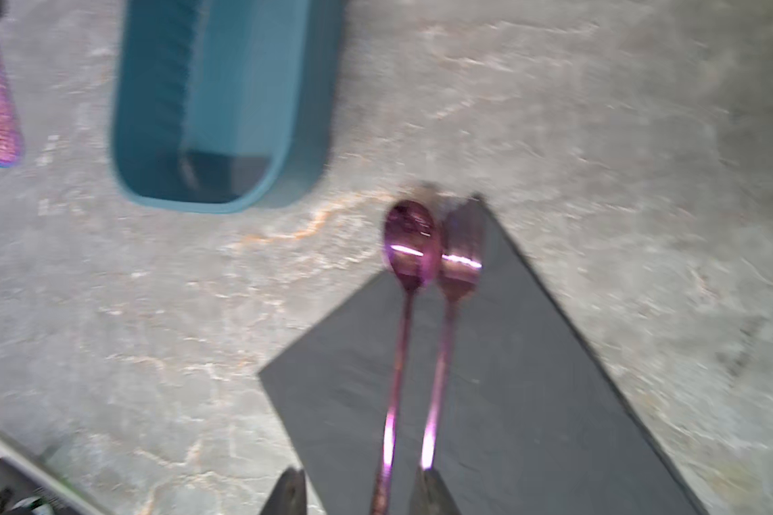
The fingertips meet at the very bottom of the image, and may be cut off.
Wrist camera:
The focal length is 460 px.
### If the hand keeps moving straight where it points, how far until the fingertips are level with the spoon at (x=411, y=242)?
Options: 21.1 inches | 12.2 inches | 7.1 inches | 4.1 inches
7.1 inches

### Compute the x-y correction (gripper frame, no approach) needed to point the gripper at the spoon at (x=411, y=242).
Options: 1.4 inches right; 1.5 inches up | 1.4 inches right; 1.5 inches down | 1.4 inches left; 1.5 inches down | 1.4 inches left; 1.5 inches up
1.4 inches right; 1.5 inches down

